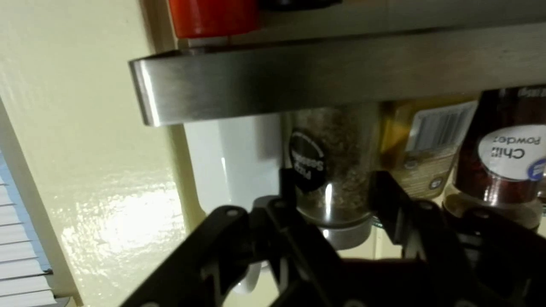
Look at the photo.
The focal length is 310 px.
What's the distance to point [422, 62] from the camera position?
12.1 centimeters.
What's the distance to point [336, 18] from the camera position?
19.3 centimeters.
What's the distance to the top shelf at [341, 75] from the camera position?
11.8 centimeters.
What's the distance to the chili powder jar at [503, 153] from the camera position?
15.9 centimeters.
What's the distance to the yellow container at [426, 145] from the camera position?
15.7 centimeters.
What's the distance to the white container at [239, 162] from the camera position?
15.4 centimeters.
